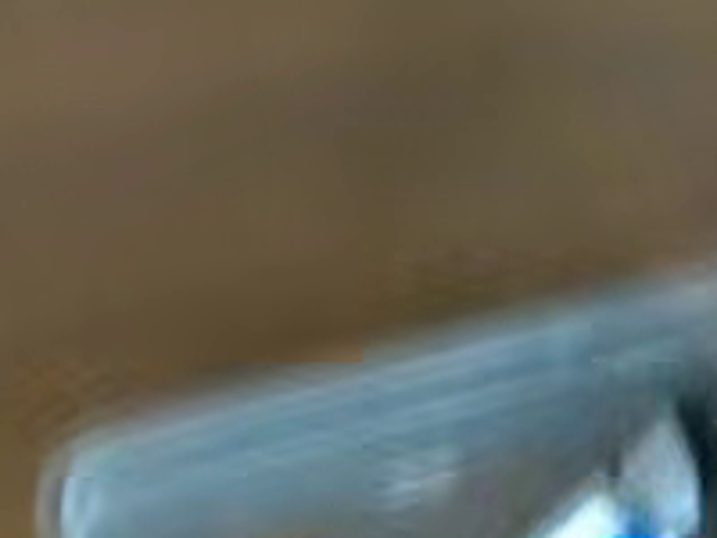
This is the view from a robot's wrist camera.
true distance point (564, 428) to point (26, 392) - 200 millimeters
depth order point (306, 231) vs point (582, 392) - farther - point (306, 231)
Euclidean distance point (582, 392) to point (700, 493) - 50 millimeters
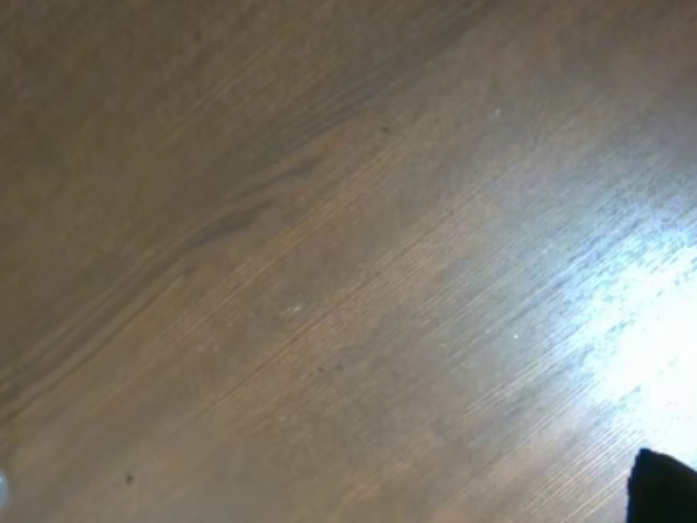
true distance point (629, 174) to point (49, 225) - 347 millimeters
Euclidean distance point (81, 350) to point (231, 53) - 201 millimeters
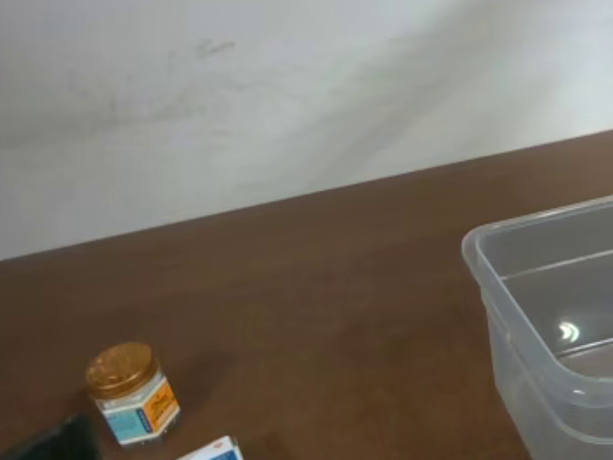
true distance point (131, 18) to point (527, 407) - 475 millimeters
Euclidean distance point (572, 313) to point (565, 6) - 387 millimeters
